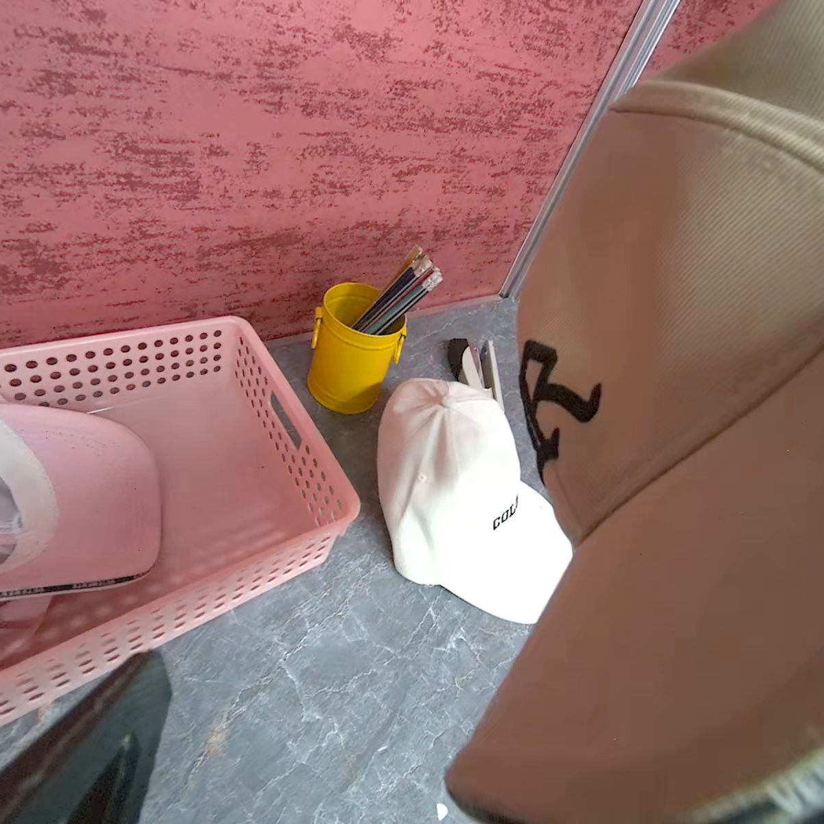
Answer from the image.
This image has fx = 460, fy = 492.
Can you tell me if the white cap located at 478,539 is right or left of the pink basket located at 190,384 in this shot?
right

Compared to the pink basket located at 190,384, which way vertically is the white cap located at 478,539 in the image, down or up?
down

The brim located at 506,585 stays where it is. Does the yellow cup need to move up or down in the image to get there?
down

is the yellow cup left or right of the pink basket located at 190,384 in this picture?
right

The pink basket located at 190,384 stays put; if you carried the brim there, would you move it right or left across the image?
left

